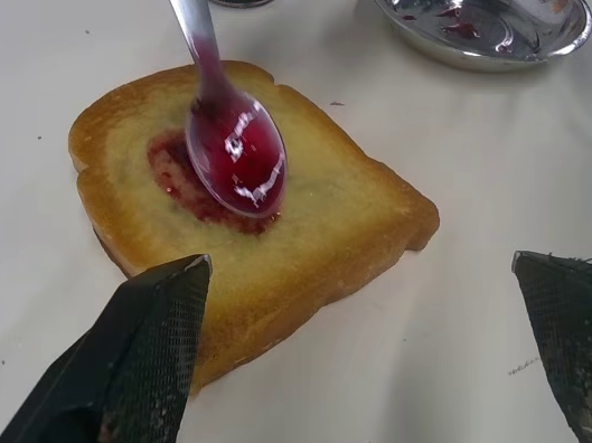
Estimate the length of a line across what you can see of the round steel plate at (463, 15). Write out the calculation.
Real size ≈ 12.7 cm
Edge pixels: (384, 15), (591, 15)
Size in pixels = 591 - 384 = 207 px
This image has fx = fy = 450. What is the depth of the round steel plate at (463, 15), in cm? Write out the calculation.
Depth = focal length × real size / size in pixels = 450 × 12.7 / 207 = 27.6 cm
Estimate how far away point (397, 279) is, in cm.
17.9
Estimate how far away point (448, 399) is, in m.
0.153
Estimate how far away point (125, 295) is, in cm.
7.3
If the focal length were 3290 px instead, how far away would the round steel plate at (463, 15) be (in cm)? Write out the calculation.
Depth = focal length × real size / size in pixels = 3290 × 12.7 / 207 = 201.9 cm
